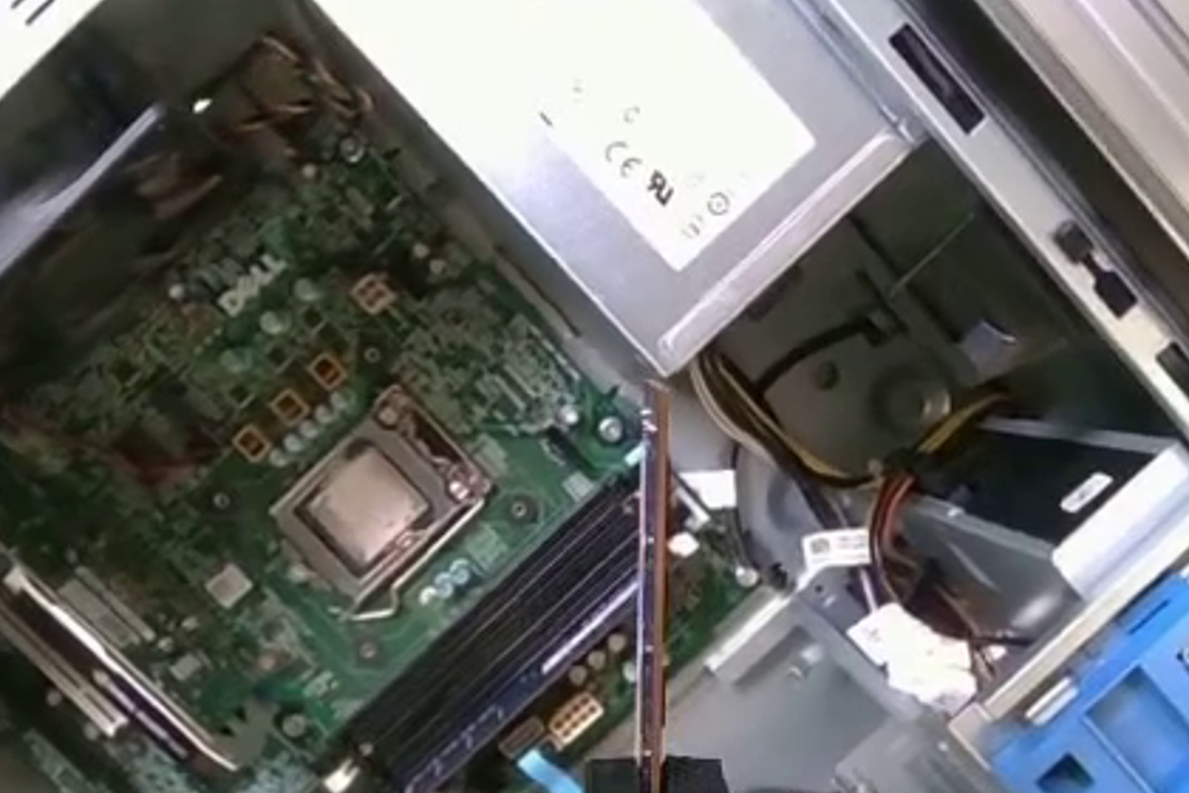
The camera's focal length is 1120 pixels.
For the processor socket at <397, 485>, the width is 69 millimetres.
